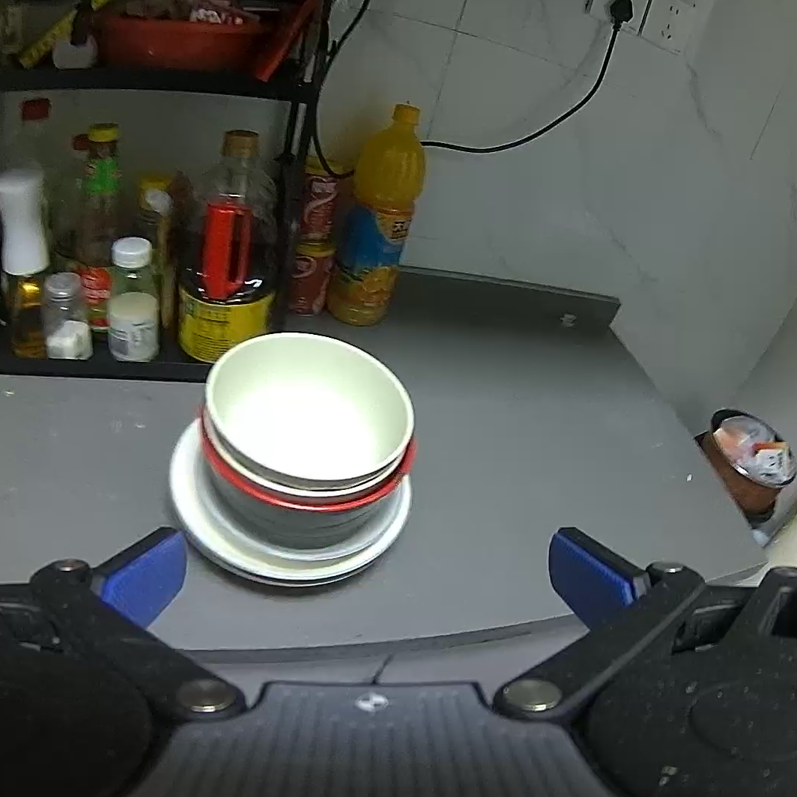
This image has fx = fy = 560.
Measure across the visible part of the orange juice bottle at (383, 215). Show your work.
Actual span: about 6.7 cm
Opposite edges: (352, 208), (410, 221)
Span in pixels = sqrt((410 - 352)^2 + (221 - 208)^2) = 59 px
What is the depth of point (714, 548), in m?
0.542
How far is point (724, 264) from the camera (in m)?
0.840
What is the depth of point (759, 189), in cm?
73.1
